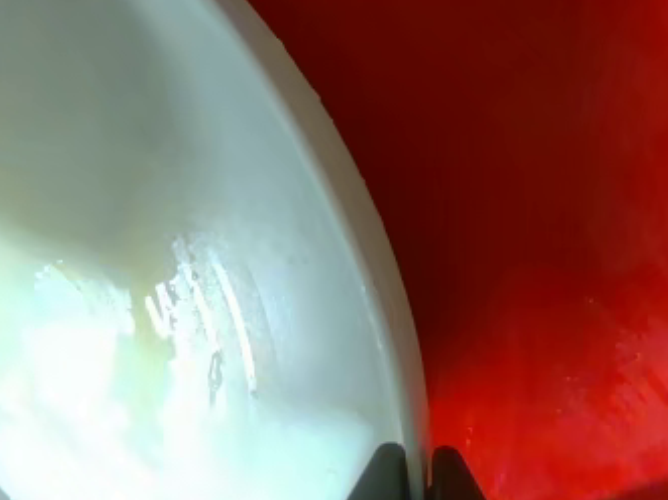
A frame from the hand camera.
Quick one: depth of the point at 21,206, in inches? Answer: 5.6 in
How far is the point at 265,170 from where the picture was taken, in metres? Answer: 0.108 m
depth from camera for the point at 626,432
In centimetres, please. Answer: 9.6 cm
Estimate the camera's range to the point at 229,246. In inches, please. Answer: 4.7 in
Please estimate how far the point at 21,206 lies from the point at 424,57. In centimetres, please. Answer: 9.3 cm
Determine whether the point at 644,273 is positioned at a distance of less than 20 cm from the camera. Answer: yes
